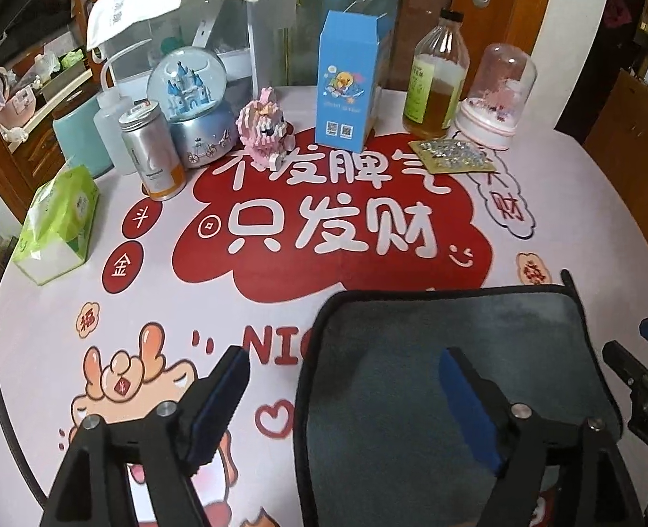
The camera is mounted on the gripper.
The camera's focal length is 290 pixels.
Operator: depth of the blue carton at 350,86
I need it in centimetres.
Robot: about 27.6 cm
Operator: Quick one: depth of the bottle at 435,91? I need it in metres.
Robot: about 0.311 m
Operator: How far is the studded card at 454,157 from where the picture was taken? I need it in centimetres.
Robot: about 34.6 cm
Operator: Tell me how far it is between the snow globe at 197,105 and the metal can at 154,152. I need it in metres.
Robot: about 0.081 m
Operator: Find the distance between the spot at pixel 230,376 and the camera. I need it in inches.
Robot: about 3.7 in
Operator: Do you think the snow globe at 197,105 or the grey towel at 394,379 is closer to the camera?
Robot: the grey towel
